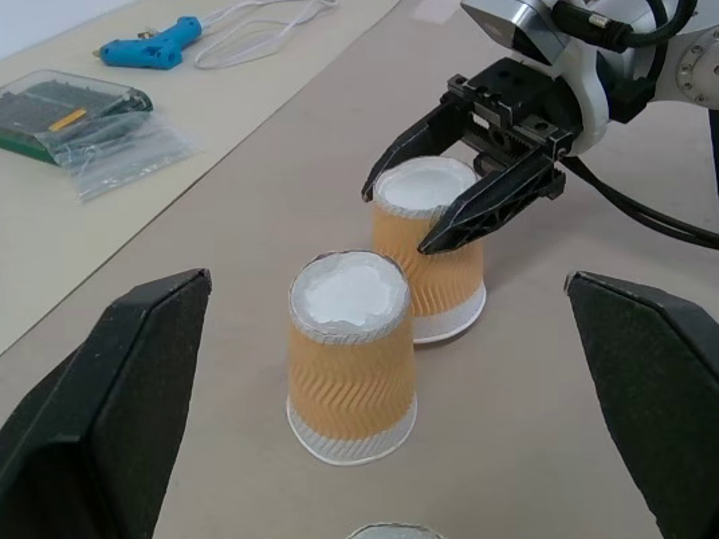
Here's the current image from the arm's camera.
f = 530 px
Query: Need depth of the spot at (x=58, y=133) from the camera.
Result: 438 millimeters
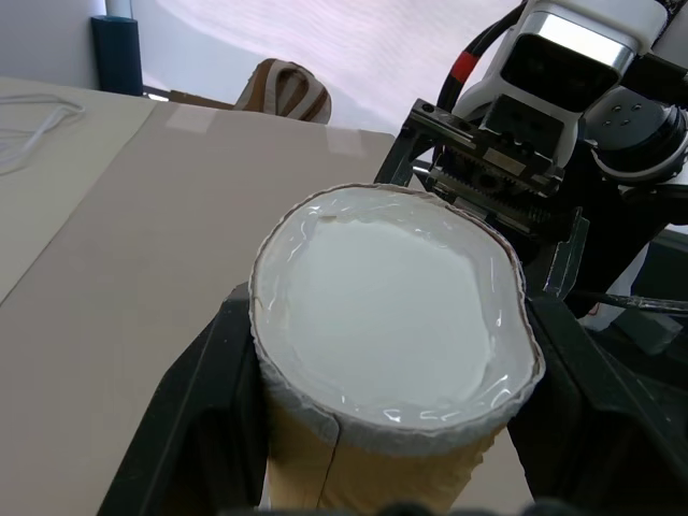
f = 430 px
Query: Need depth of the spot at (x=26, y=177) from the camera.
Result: 416 millimeters
